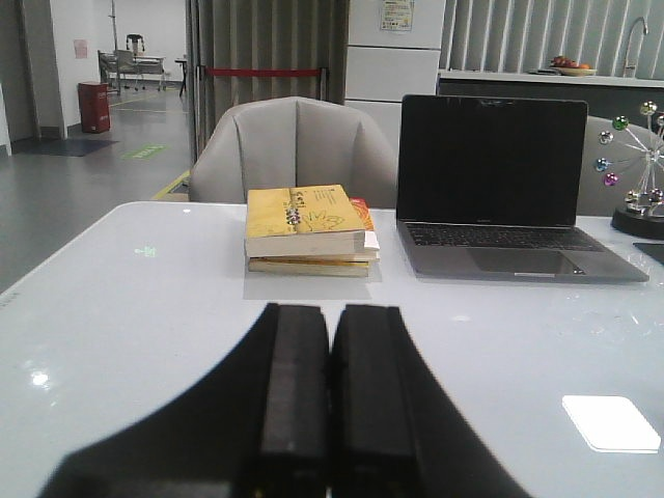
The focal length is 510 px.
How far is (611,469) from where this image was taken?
36.0 cm

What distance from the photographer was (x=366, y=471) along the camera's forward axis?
6.8 cm

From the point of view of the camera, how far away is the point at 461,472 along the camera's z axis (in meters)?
0.066

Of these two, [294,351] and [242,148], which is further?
[242,148]

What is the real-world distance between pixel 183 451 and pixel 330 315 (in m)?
0.496

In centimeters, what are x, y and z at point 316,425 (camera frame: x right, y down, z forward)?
(-0.2, 3.0, 7.6)

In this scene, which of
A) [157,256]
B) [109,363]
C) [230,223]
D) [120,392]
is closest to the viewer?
[120,392]

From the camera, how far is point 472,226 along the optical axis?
2.735ft

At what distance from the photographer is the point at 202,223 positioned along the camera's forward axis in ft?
2.715

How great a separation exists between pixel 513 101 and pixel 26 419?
0.763 m

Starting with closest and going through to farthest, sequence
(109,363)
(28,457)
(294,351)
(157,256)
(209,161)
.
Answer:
1. (294,351)
2. (28,457)
3. (109,363)
4. (157,256)
5. (209,161)

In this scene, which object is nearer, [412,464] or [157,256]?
[412,464]

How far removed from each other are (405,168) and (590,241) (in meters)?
0.306

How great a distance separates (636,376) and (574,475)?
6.47 inches

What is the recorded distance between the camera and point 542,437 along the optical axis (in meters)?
0.389

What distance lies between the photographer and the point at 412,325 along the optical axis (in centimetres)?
54.3

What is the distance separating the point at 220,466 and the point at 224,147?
43.95 inches

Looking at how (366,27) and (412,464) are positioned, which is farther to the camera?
(366,27)

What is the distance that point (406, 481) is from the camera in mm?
68

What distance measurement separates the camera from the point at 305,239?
608mm

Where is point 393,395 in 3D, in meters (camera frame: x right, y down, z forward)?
(0.010, 0.027, 0.082)

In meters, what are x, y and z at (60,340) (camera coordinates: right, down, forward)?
(-0.261, 0.110, 0.492)

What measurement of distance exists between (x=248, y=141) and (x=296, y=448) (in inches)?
44.87
